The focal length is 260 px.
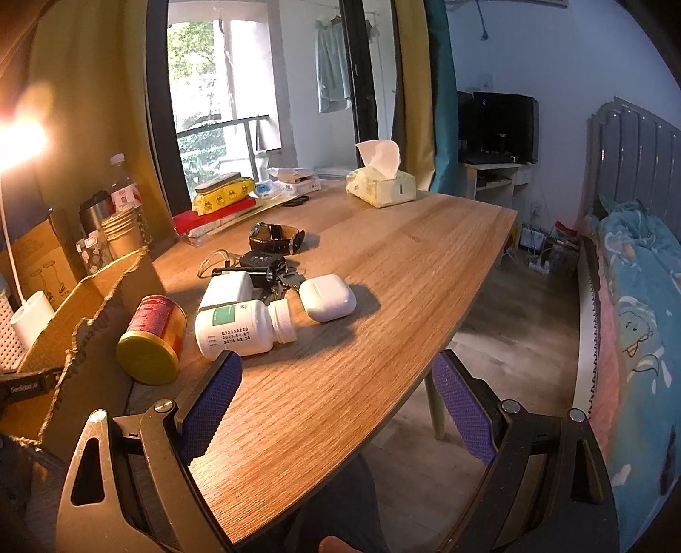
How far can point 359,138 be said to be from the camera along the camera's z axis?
1.039 m

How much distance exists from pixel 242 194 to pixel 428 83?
0.872m

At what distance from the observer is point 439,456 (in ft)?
2.120

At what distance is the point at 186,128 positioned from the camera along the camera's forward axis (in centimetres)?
198.9

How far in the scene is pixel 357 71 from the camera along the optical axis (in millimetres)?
868

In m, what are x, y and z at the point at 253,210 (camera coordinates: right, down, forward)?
(-0.176, -0.143, 0.525)

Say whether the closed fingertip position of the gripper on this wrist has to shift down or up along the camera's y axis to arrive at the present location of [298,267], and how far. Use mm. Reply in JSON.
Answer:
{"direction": "up", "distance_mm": 49}

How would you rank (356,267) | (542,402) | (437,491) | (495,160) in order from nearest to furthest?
(356,267), (437,491), (542,402), (495,160)

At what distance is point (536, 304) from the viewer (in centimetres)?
117.4

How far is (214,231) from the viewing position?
466mm

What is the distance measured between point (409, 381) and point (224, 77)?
3.137 meters

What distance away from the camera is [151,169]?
416 millimetres

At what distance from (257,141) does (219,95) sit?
0.779 metres

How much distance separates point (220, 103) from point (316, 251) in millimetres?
2810

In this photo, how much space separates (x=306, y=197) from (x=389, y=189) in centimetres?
20.3

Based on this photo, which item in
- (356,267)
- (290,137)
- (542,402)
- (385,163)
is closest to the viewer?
(356,267)

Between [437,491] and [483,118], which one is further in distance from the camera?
[483,118]

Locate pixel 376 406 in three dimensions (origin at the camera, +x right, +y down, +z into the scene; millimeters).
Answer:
(25, 83, 153)

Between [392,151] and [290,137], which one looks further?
[290,137]

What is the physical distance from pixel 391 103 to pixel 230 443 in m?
1.307

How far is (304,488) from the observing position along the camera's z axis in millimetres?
110

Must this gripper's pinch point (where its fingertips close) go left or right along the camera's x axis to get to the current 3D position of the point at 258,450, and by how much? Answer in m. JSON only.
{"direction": "left", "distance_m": 0.050}

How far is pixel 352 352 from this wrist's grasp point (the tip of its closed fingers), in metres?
0.071

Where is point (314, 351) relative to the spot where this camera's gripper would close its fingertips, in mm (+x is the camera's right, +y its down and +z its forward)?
(-19, 21, 72)

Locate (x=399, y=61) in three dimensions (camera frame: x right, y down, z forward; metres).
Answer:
(0.273, -0.941, 0.825)

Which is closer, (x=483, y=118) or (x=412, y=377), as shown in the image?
(x=412, y=377)

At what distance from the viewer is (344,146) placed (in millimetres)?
2338
